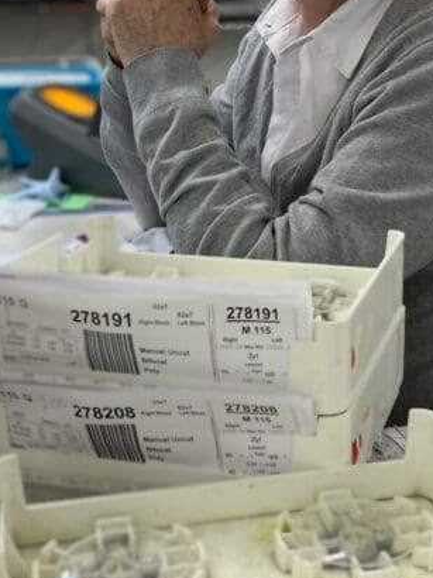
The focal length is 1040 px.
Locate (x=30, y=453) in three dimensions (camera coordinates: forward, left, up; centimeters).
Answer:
(83, 14, -13)

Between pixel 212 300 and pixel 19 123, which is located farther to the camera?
pixel 19 123

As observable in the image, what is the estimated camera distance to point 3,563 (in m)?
0.62

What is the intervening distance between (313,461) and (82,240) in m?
0.32

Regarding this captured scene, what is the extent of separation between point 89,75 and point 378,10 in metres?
1.34

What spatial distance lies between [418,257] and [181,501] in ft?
1.25

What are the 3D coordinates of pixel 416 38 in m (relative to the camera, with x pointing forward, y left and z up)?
(1.00, -0.20, 0.25)

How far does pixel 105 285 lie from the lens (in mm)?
743

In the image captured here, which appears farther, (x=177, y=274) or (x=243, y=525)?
(x=177, y=274)

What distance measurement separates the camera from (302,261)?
0.92 meters

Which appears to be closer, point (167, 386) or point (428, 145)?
point (167, 386)

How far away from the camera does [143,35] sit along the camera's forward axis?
1.05 meters

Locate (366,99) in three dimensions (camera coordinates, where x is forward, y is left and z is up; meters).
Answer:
(1.00, -0.15, 0.19)

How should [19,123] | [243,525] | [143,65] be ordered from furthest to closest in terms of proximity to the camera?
1. [19,123]
2. [143,65]
3. [243,525]

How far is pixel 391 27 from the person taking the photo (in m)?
1.03

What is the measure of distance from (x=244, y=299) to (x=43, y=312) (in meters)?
0.16

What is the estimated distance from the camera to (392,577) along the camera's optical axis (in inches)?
24.7

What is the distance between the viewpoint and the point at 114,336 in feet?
2.45

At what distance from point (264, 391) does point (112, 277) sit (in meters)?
0.14

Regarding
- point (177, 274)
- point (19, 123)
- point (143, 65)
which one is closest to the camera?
point (177, 274)

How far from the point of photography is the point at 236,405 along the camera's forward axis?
0.74 metres

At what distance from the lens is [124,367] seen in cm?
76

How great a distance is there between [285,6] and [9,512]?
74 centimetres
